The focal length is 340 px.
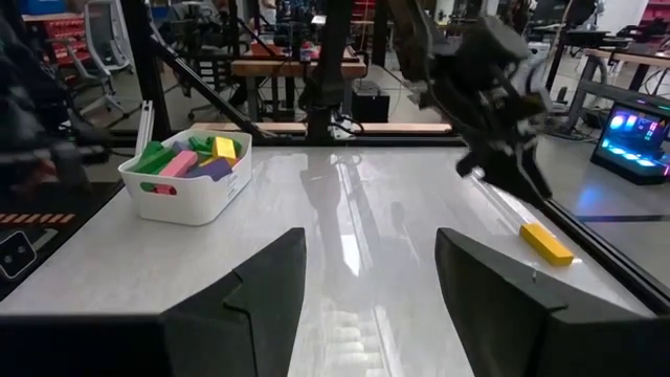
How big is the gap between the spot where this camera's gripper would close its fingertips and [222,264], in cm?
36.6

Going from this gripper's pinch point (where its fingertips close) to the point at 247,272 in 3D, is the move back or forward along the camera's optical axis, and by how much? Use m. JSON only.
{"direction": "back", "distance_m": 0.034}

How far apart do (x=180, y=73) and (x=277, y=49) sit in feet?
5.267

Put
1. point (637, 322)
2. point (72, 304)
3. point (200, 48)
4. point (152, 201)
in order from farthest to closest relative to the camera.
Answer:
1. point (200, 48)
2. point (152, 201)
3. point (72, 304)
4. point (637, 322)

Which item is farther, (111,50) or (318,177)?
(111,50)

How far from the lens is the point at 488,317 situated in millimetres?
77

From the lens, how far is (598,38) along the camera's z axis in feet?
11.588

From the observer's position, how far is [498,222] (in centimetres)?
53.7

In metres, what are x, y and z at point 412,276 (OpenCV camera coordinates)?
(0.097, 0.107, 0.421)

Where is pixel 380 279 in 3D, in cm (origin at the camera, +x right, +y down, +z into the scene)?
(5.7, 10.8, 41.7)

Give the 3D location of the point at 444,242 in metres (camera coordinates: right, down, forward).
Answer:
(0.032, 0.015, 0.099)

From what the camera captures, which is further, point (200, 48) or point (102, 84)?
point (102, 84)

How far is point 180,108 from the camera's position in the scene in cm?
342.4

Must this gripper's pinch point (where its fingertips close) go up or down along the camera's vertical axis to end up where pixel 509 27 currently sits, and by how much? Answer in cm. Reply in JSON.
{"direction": "up", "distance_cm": 21.9}

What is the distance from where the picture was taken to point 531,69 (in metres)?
0.410

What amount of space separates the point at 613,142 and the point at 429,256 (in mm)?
3683

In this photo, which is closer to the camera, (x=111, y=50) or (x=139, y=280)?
(x=139, y=280)

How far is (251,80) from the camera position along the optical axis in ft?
7.249

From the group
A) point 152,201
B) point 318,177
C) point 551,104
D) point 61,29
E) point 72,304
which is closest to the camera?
point 72,304

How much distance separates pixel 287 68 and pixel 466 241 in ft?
7.197

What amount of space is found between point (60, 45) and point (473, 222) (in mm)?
4446

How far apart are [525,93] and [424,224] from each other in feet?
0.735

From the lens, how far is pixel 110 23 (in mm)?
3579

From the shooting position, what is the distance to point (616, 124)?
3115mm

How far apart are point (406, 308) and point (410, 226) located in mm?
167

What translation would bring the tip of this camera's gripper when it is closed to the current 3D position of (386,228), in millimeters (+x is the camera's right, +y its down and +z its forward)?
(69, 39, 405)

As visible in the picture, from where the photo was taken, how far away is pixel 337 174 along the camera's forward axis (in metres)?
0.675
